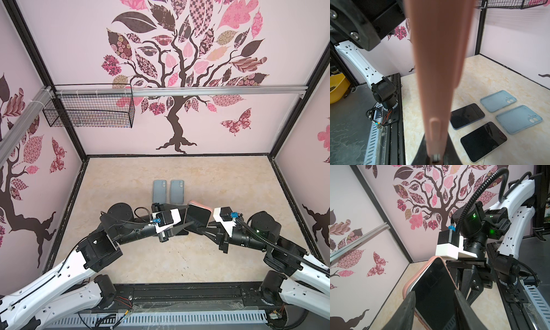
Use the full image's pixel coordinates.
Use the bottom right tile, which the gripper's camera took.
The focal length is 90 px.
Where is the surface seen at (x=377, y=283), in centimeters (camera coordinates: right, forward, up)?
(-46.8, 66.7, -24.7)

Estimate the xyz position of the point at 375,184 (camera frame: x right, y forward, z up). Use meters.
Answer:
(-0.496, 0.654, 0.452)

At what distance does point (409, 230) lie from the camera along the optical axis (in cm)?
81.0

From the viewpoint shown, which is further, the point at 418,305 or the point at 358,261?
the point at 358,261

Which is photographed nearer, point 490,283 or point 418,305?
point 418,305

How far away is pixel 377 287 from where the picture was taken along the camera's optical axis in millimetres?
663

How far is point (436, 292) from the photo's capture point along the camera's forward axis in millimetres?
133

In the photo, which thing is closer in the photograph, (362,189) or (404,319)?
(404,319)

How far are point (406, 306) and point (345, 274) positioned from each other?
27.26 inches

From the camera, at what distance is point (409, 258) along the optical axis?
977 millimetres

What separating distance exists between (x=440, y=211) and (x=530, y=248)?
0.58 m

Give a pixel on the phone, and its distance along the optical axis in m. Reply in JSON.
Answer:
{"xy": [432, 279], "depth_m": 0.130}

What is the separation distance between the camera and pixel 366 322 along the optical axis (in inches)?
21.95

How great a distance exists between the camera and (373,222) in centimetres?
69.7

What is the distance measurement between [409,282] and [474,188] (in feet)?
2.07

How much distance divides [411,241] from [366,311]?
0.56 metres

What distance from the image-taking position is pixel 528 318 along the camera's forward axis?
34.9 centimetres

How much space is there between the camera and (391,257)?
81.7 cm
